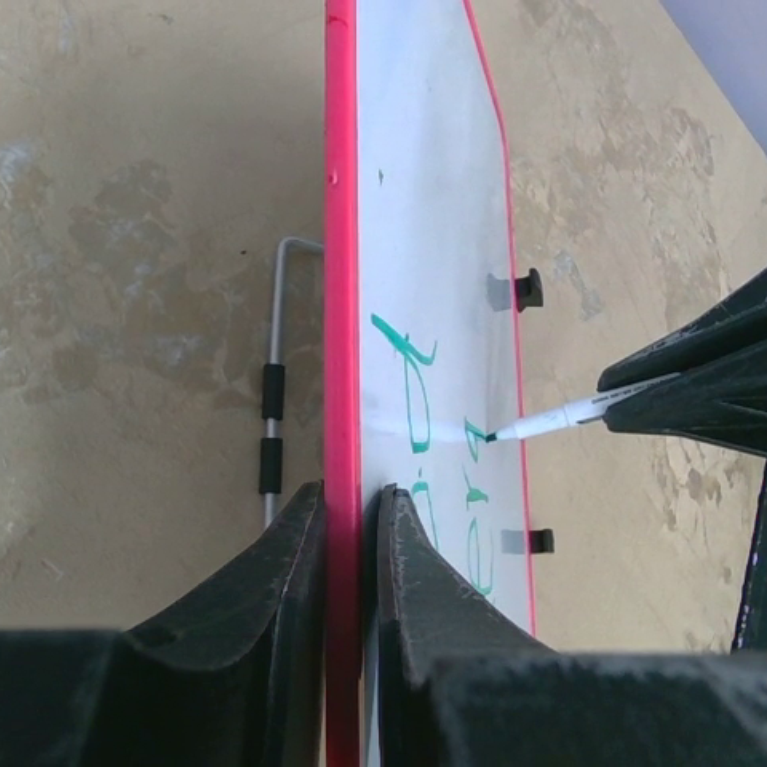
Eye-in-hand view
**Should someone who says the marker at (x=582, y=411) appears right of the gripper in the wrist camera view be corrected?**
no

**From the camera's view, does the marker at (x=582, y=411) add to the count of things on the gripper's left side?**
no

